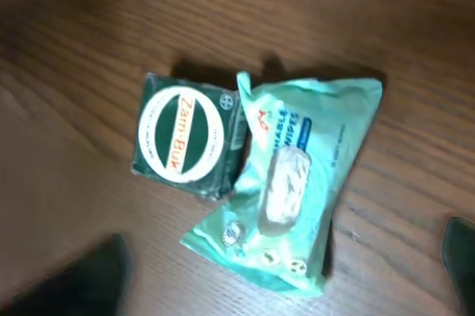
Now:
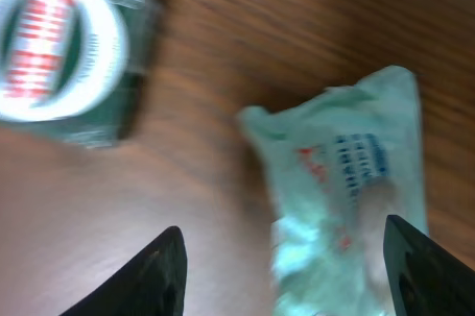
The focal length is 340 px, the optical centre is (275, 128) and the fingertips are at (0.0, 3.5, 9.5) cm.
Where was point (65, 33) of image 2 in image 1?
[188, 126]
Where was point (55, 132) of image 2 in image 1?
[190, 189]
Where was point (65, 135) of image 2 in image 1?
[195, 190]
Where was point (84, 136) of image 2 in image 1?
[204, 191]
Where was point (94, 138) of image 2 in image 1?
[209, 192]
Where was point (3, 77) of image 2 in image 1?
[169, 155]
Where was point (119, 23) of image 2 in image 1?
[219, 119]
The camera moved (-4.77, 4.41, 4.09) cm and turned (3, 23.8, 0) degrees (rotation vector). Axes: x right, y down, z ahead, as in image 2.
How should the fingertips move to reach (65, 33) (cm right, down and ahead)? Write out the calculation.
Match in image 1: (188, 126)
Lens distortion: small
Corrected for the turn = (188, 126) rotated by (-3, -23.8, 0) degrees = (8, 146)
Shift in y = 146 - 33 = 113 px
Pixels from centre = 146 - 128 = 18 px
Depth = (focal length · move down - pixels from centre · move ahead) / shift = (340 · 4.41 - 18 · 4.09) / 113 = (1499.4 - 73.62) / 113 = 1425.78 / 113 = 12.6 cm
Right of the camera ≈ -7.9 cm
Down from the camera ≈ -3.6 cm
From the fingertips = (right, down, depth) - fingertips = (-7.9, -3.6, 12.6) - (0.0, 3.5, 9.5) = (-7.9, -7.1, 3.1) cm
Is that point where the fingertips would close? no
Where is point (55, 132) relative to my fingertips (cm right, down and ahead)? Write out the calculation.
Match in image 1: (190, 189)
Lens distortion: small
Corrected for the turn = (190, 189) rotated by (-3, -23.8, 0) degrees = (8, 224)
Shift in y = 224 - 132 = 92 px
Pixels from centre = 224 - 128 = 96 px
Depth = (focal length · move down - pixels from centre · move ahead) / shift = (340 · 4.41 - 96 · 4.09) / 92 = (1499.4 - 392.64) / 92 = 1106.76 / 92 = 12.0 cm
Right of the camera = (x - centre x) · depth / focal length = (55 - 275) · 12.0 / 340 = -7.8 cm
Down from the camera = (y - centre y) · depth / focal length = (132 - 128) · 12.0 / 340 = 0.1 cm
From the fingertips = (right, down, depth) - fingertips = (-7.8, 0.1, 12.0) - (0.0, 3.5, 9.5) = (-7.8, -3.4, 2.5) cm
Is that point where the fingertips would close? no
